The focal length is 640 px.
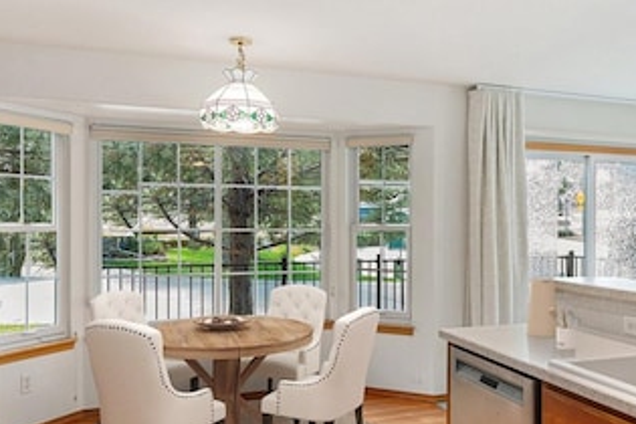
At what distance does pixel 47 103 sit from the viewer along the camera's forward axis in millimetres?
4266

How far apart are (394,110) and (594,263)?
8.21 feet

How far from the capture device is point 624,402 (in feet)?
5.62

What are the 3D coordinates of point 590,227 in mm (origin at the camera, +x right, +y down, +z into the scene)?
(2558, 143, 5745)

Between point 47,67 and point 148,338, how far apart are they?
2.00 metres

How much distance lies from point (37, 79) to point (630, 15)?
3481mm

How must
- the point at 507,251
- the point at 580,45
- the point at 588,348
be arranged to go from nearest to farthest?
the point at 588,348, the point at 580,45, the point at 507,251

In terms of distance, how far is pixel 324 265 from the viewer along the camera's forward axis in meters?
5.41

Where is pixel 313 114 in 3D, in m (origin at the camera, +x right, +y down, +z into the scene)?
(-0.01, -0.72, 4.72)

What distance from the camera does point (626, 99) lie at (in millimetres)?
5534

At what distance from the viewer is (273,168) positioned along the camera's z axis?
5326mm

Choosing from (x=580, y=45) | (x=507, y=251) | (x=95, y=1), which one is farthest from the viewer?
(x=507, y=251)

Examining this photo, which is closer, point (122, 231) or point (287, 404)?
point (287, 404)

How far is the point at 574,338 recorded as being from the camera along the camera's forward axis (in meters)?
2.55

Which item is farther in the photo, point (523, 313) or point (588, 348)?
point (523, 313)

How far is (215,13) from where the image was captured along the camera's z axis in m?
3.38

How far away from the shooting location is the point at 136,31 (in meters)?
3.76

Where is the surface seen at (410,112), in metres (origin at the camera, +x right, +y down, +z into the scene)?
(0.74, -0.78, 4.94)

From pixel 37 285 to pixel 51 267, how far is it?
0.52 feet

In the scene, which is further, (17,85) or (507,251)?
(507,251)

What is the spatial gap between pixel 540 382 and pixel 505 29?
7.08ft

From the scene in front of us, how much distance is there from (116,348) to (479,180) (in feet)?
9.77

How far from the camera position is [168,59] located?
14.4 ft
